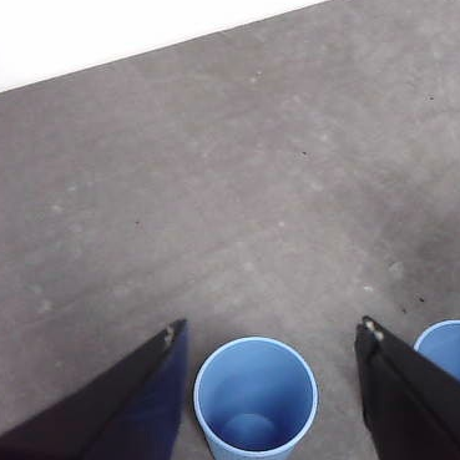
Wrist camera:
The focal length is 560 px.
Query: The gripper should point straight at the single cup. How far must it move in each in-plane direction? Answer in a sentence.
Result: You'd go 1.6 cm to the left and 24.6 cm down.
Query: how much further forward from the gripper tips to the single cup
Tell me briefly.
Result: Around 27.9 cm to go.
